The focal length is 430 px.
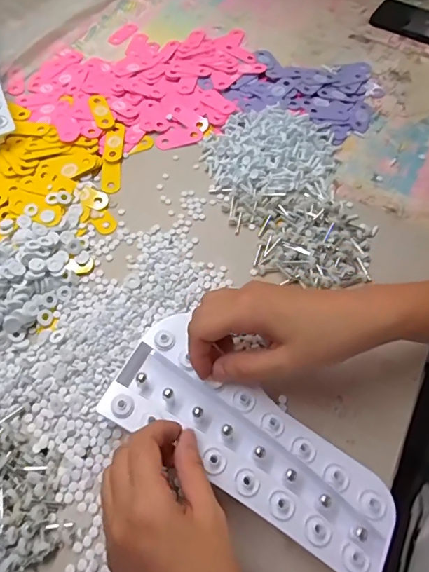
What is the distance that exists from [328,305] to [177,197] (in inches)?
9.44

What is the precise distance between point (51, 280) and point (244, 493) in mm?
258

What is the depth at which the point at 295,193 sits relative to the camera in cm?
50.3

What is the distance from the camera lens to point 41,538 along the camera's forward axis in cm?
33.2

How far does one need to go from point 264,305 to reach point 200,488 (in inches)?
5.27

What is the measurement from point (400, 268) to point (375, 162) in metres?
0.153

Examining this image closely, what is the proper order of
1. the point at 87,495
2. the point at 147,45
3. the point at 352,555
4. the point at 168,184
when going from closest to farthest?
the point at 352,555 → the point at 87,495 → the point at 168,184 → the point at 147,45

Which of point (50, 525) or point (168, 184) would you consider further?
point (168, 184)

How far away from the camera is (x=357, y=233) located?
1.579 ft

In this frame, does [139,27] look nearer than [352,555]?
No

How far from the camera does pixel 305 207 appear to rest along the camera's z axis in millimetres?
486

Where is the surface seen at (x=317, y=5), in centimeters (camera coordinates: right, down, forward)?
(17.1, -47.1, 68.7)

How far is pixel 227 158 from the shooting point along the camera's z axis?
514mm

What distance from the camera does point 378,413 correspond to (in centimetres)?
40.1

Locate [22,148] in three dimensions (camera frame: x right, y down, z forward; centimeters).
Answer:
(-23.8, -17.1, 49.4)

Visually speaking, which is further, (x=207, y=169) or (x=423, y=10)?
(x=423, y=10)

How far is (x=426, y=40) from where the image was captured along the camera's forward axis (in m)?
0.646

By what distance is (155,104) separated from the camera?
0.555 meters

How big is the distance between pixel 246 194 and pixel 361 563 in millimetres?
349

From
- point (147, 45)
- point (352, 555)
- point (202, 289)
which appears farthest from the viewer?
point (147, 45)

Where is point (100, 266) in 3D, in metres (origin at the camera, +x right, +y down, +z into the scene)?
(-0.124, -0.022, 0.452)

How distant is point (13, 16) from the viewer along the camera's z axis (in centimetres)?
60.5

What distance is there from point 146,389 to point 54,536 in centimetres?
12.9
